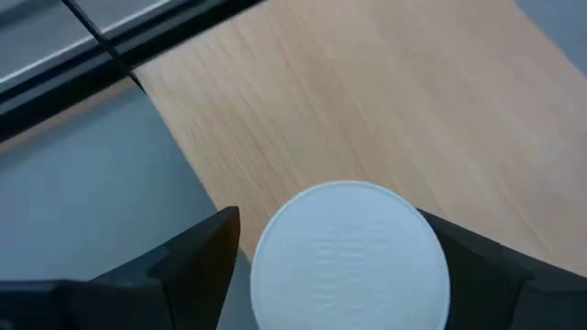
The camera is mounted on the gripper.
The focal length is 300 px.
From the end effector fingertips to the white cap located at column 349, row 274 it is 43 mm.
